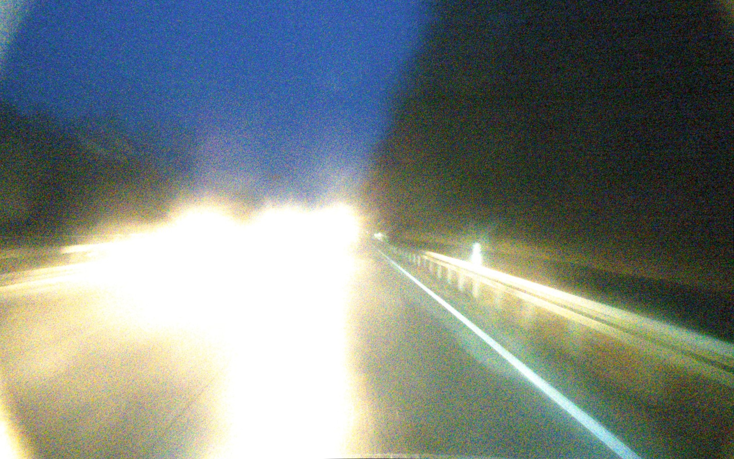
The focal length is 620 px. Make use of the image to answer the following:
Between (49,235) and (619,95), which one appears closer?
(619,95)

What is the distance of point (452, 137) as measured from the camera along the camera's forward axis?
35.2 metres

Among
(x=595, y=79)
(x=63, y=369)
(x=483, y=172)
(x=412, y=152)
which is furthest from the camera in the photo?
(x=412, y=152)

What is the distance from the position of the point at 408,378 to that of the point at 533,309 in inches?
206

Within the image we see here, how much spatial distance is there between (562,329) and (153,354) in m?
5.71

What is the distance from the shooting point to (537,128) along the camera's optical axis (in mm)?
25085

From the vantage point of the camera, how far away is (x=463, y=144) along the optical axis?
124 ft

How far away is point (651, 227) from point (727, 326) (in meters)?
5.05

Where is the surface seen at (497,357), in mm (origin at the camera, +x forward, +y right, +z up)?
(7604, 1539, -1546)

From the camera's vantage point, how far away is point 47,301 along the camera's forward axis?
39.7 ft

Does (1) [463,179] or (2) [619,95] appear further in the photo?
(1) [463,179]

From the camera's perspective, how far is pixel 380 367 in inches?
267

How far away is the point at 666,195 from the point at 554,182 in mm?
7264

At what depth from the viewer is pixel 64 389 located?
5.77m

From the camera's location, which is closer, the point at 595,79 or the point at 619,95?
the point at 619,95

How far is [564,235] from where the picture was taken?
50.6 ft

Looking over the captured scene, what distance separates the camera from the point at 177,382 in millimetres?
6055

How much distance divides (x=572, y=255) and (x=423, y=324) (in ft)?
15.8

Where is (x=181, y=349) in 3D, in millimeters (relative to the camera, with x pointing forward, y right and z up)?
(7690, -2383, -1469)

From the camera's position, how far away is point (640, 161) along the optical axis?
54.0 feet

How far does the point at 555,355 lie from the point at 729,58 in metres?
7.14

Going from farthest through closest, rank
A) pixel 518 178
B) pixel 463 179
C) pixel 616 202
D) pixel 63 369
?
pixel 463 179 > pixel 518 178 > pixel 616 202 > pixel 63 369

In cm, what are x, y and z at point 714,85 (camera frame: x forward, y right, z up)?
(1381, 764, 300)
